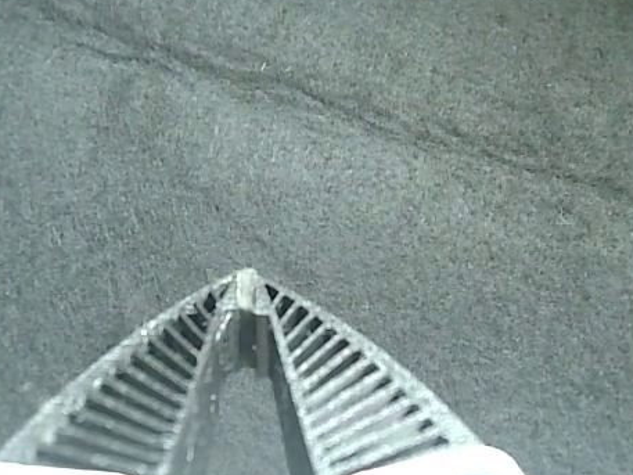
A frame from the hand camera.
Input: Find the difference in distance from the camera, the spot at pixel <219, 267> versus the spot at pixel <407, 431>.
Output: Approximately 80 millimeters.
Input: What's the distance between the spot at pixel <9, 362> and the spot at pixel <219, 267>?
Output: Approximately 54 millimeters.
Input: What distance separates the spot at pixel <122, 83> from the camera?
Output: Approximately 178 millimeters.
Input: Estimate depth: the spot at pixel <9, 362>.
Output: Approximately 152 millimeters.
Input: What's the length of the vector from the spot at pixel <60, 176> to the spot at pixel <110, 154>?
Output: Approximately 14 millimeters.
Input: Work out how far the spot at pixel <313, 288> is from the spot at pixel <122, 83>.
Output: Approximately 80 millimeters.
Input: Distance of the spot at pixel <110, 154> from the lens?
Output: Approximately 171 millimeters.
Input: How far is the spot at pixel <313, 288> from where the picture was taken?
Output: Approximately 167 millimeters.
